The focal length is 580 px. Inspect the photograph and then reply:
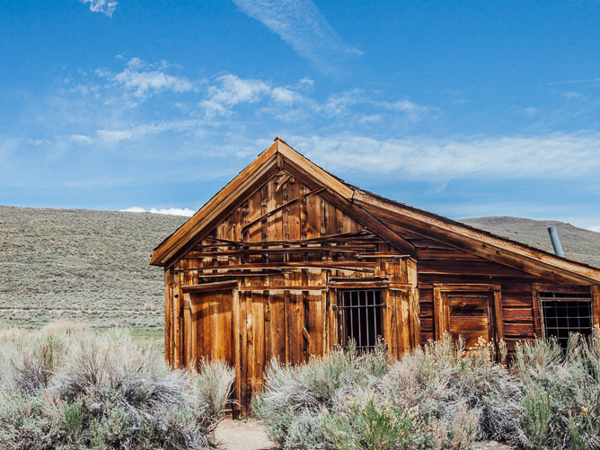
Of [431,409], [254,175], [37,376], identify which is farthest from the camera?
[254,175]

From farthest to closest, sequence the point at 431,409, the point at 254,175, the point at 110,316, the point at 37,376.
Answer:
the point at 110,316
the point at 254,175
the point at 37,376
the point at 431,409

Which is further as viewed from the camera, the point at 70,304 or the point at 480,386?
the point at 70,304

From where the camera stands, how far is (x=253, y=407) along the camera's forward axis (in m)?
10.0

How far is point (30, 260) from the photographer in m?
44.6

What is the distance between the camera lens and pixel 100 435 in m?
7.72

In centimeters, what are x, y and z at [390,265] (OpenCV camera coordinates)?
(155, 70, 1025)

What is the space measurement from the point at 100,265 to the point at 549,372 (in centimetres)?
4242

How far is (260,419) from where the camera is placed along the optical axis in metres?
9.93

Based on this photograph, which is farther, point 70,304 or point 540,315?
point 70,304

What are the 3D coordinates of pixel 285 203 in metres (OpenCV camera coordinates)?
(-0.28, -0.40, 10.66)

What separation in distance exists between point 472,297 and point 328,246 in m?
2.58

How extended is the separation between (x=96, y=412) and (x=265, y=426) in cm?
241

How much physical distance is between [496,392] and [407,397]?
1.44 m

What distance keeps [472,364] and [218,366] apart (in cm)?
398

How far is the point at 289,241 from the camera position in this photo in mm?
10483

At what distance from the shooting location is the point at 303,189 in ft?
35.0

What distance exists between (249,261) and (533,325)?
4.89 meters

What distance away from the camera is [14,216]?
60.3 m

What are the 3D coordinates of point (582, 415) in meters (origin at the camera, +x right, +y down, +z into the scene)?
(3.45, 2.33, 7.47)

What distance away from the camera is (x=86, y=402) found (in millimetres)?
7963

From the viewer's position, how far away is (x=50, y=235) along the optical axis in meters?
52.7
